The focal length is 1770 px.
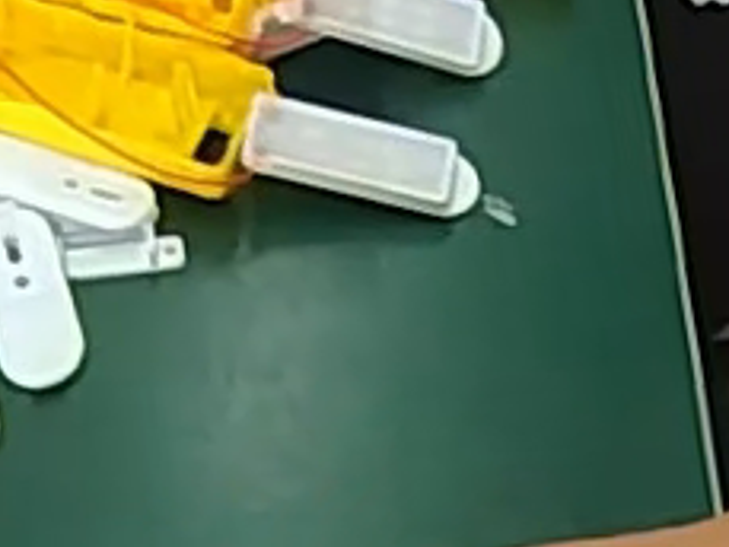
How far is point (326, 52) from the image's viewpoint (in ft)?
1.514

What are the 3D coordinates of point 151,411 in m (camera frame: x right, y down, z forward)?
(-0.048, 0.031, 0.399)

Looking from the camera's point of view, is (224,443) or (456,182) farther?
(456,182)

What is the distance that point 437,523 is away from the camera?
0.383 m

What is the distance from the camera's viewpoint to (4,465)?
1.260 feet

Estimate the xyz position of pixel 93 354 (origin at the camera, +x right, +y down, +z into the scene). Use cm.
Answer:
(-6.2, 1.9, 40.4)

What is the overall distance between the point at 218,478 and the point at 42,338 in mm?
53

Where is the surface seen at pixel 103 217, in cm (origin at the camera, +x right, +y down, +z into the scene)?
(-6.2, -1.3, 42.3)

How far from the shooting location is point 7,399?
395 millimetres

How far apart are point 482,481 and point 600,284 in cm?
6.6

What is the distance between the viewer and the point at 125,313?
0.417m

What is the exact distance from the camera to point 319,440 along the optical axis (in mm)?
399

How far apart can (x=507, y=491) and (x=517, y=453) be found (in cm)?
1.1

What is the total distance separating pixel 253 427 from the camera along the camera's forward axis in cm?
40.0

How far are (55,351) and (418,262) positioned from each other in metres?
0.093

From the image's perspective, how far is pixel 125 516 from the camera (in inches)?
14.94

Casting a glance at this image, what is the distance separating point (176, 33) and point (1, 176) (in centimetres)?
6.0

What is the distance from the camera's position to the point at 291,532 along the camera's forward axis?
0.381 m

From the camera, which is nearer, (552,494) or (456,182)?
(552,494)

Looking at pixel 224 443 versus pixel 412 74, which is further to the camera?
pixel 412 74

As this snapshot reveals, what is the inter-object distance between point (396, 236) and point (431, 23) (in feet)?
0.208
